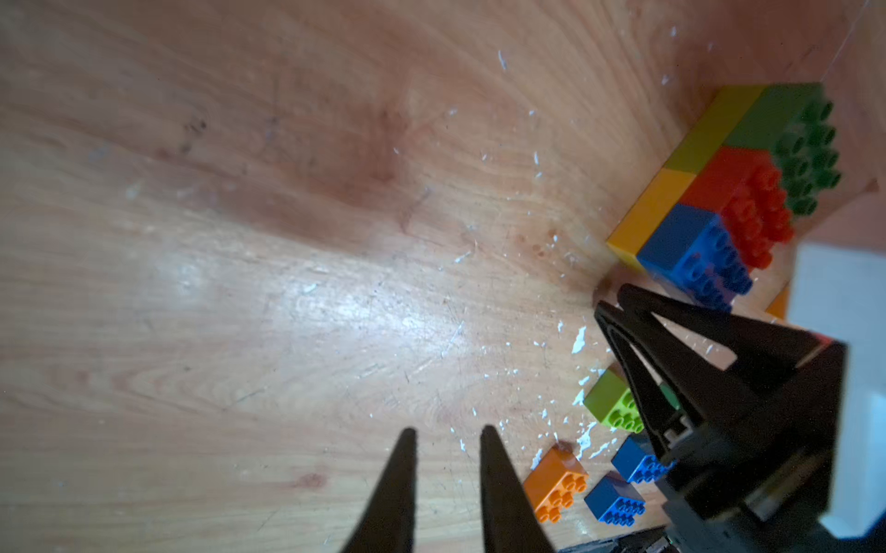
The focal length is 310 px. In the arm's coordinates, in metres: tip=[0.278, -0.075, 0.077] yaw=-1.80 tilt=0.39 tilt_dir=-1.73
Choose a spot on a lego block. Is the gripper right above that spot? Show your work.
Lego block: at (728, 191)
Going straight down, the gripper lands at: (397, 326)
Offset right in the image ≈ 0.146 m
Offset up in the image ≈ 0.055 m
Image right, in the arm's axes = (cos(yaw), sin(yaw)) = (cos(-1.80), sin(-1.80)) = (-0.227, -0.974)
Image up, in the arm's axes = (-sin(yaw), cos(yaw)) = (0.974, -0.227)
Move = offset right × image right + offset up × image up = 0.146 × (-0.227, -0.974) + 0.055 × (0.974, -0.227) = (0.020, -0.155) m
Goal = tip + move = (0.278, -0.075) + (0.020, -0.155) = (0.298, -0.230) m
Distance to move = √(0.020² + (-0.155)²) = 0.156 m
Lined up (within 0.02 m)? 0.156 ≥ 0.02, so no
